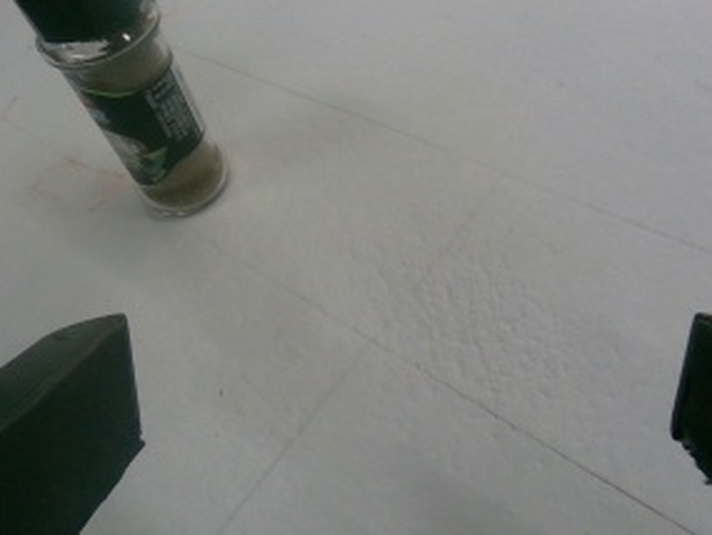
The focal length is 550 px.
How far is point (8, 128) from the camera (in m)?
0.294
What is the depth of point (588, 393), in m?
0.168
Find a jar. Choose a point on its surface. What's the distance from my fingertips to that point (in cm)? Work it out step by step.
Where the fingertips would meet: at (396, 331), depth ≈ 11.2 cm
Jar: at (143, 106), depth ≈ 19.1 cm
Forward = object depth - fingertip depth = 19.1 - 11.2 = 7.9 cm
Right of the fingertips ≈ -8.3 cm
Down from the fingertips ≈ -7.5 cm
Distance = √(forward² + right² + down²) = √(7.9² + (-8.3)² + (-7.5)²) = 13.7 cm
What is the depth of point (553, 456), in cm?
16.0
